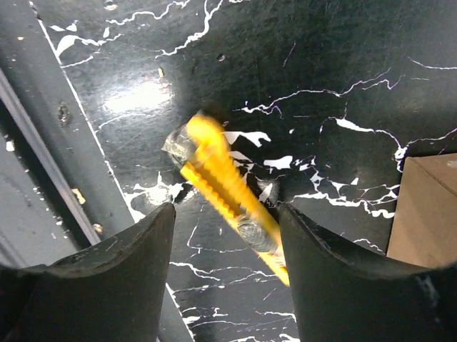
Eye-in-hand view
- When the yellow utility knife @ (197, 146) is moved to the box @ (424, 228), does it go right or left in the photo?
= right
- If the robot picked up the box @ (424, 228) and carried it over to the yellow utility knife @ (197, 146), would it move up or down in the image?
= up
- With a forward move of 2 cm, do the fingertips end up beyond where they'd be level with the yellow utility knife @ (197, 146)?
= Yes
